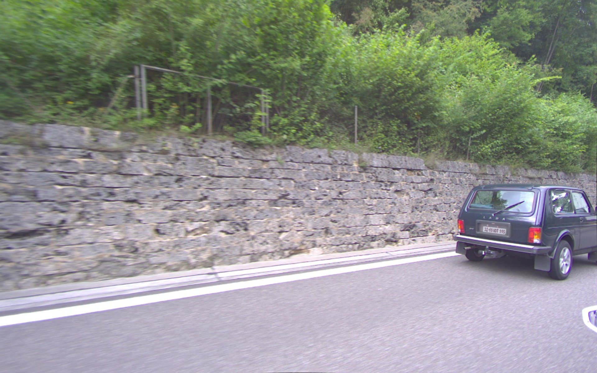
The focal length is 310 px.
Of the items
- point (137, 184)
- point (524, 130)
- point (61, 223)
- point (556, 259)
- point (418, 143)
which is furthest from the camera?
point (524, 130)

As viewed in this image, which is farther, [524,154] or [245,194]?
[524,154]

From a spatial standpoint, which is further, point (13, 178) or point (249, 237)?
point (249, 237)

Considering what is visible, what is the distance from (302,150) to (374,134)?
252cm

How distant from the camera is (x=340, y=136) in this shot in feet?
26.3

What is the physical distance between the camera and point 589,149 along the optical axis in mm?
16646

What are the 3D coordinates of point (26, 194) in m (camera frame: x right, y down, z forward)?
(-3.90, 0.08, 4.35)

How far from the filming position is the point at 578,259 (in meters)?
5.78

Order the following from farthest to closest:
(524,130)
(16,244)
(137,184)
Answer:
(524,130) → (137,184) → (16,244)

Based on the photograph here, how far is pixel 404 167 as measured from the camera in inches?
337

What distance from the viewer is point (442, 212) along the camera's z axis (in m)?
5.33

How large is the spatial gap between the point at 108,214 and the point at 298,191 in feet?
11.5

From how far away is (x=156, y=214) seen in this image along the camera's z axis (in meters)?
5.16

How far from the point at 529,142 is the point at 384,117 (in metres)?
8.32

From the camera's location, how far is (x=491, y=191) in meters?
4.94

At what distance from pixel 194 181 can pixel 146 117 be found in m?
1.58

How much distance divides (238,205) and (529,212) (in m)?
4.89

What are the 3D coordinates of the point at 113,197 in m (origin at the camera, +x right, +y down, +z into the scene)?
(-2.99, 0.13, 4.87)

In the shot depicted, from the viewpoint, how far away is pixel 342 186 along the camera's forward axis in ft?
23.9

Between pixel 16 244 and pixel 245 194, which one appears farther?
pixel 245 194

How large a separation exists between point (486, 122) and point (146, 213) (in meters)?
11.4

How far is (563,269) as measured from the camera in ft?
19.2

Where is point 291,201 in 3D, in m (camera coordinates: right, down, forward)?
(-0.20, 0.25, 6.47)
